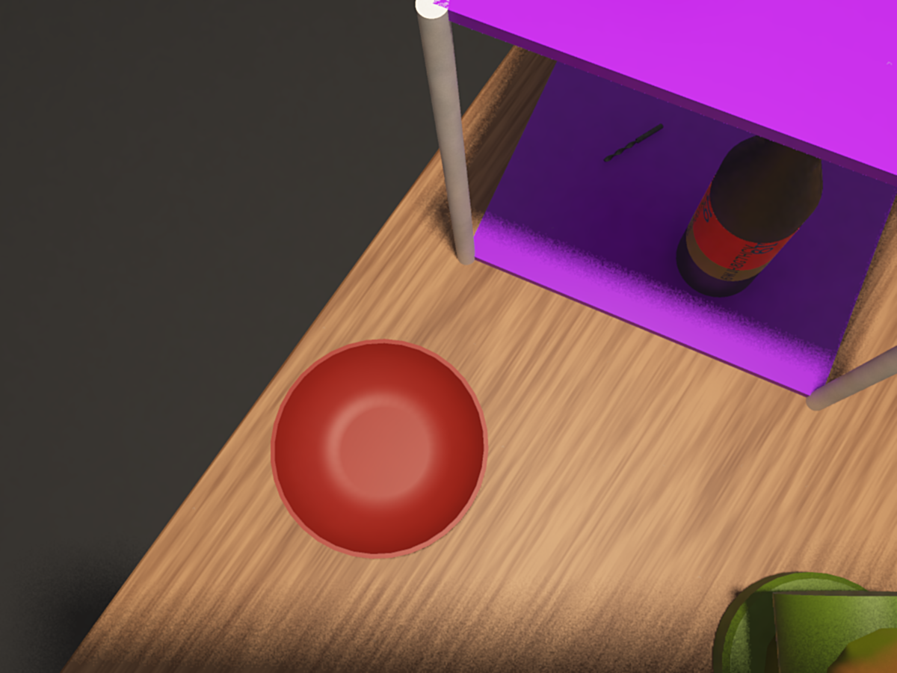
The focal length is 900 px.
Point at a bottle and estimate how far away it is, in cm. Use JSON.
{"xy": [747, 215], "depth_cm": 51.7}
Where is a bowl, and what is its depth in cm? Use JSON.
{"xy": [379, 449], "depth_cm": 64.6}
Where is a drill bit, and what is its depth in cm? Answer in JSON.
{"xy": [635, 141], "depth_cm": 68.3}
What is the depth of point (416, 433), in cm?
64.7
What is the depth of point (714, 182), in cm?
54.1
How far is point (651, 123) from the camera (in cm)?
69.0
